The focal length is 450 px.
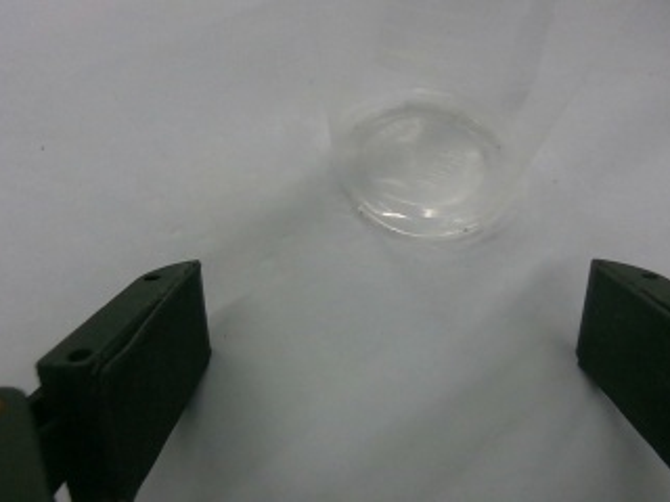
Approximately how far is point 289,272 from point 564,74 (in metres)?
0.111

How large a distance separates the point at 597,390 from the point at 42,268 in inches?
5.22

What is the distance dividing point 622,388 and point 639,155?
82 mm

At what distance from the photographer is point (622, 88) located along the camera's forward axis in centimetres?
14.0

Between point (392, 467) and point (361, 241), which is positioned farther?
point (361, 241)

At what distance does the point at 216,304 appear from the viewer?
108mm

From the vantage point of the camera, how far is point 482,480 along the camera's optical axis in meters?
0.088

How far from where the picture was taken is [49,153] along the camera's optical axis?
13.1 centimetres

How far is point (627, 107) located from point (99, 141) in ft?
0.522

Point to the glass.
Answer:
[428,166]

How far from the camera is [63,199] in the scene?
12.3 cm

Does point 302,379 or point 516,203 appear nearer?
point 302,379

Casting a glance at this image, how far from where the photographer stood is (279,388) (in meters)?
0.098

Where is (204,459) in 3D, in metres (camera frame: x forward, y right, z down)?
(0.092, -0.026, 0.042)

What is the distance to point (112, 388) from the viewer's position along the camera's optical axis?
2.36 inches

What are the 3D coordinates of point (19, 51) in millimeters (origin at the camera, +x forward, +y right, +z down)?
(153, -103, -66)

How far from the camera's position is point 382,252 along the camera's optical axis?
0.114 m
